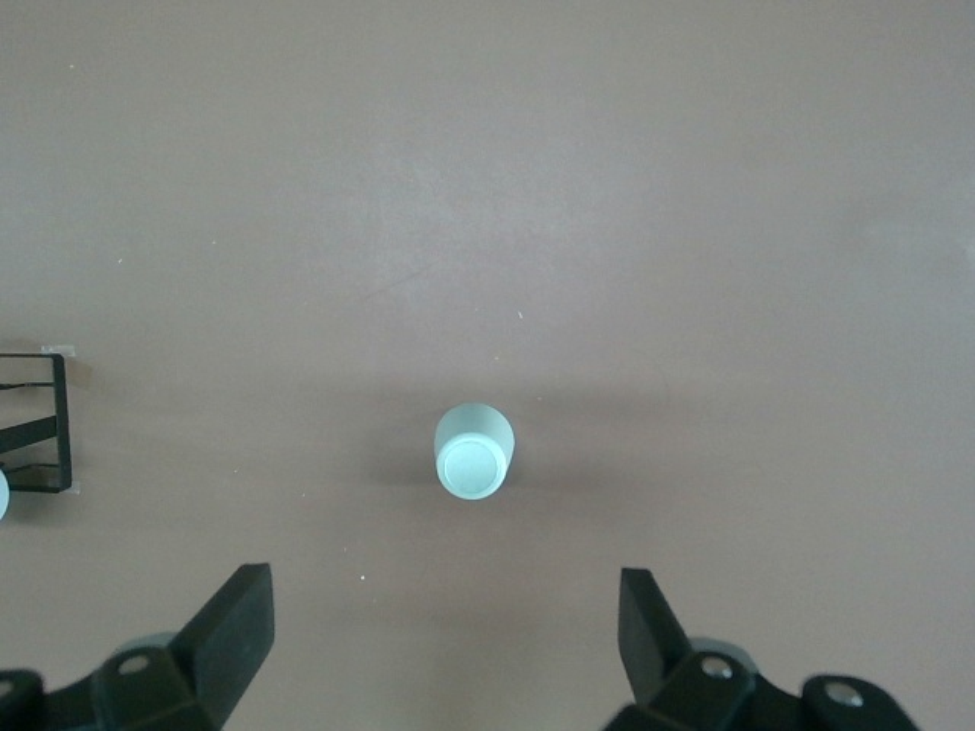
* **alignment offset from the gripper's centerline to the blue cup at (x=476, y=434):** right: 0.001 m and down: 0.031 m
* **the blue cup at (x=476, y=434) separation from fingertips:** 0.315 m
